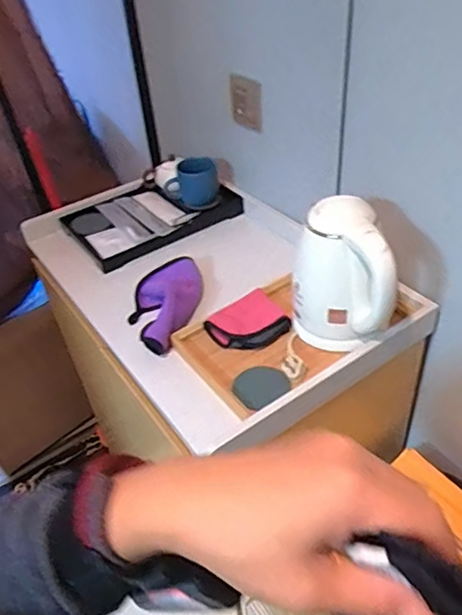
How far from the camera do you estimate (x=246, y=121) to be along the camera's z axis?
102.2 cm

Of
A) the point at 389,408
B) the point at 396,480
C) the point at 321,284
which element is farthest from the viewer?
the point at 389,408

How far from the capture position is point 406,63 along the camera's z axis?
0.76 meters

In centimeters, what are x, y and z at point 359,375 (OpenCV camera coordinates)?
(18.5, 9.8, 75.4)

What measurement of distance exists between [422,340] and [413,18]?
459 millimetres

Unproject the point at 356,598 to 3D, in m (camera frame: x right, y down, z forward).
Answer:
(0.051, 0.119, 0.212)

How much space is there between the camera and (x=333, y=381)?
0.72 m

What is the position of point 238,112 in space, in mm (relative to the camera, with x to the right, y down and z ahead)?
(15, -370, 1018)

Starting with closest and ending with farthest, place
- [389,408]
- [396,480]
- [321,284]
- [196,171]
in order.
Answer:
1. [396,480]
2. [321,284]
3. [389,408]
4. [196,171]

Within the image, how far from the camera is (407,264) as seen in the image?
0.81 meters

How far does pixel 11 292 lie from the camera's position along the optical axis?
1.49 m

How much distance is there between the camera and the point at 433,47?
28.89 inches

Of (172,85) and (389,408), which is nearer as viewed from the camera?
(389,408)

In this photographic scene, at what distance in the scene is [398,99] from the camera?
783 mm

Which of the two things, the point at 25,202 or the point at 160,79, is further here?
the point at 25,202

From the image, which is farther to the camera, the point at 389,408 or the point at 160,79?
the point at 160,79

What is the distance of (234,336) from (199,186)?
429 millimetres

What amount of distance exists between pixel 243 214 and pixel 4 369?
2.804 ft

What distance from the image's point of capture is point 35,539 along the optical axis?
0.869 ft

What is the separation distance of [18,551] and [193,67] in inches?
38.10

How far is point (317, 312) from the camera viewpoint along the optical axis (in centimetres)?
76.7

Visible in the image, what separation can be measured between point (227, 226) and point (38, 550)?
90.6cm

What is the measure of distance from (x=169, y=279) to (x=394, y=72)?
467 mm
